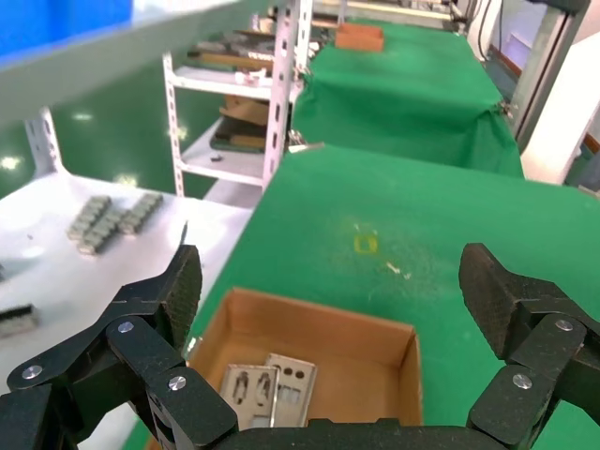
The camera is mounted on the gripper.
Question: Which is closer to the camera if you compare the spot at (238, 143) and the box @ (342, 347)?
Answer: box @ (342, 347)

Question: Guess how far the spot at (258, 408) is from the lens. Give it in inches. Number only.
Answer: 13.0

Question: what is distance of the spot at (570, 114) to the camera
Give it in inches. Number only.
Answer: 63.0

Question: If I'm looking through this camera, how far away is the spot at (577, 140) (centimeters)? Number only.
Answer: 165.1

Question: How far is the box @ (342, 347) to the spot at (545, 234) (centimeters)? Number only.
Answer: 40.0

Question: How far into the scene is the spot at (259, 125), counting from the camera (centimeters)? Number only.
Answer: 190.7

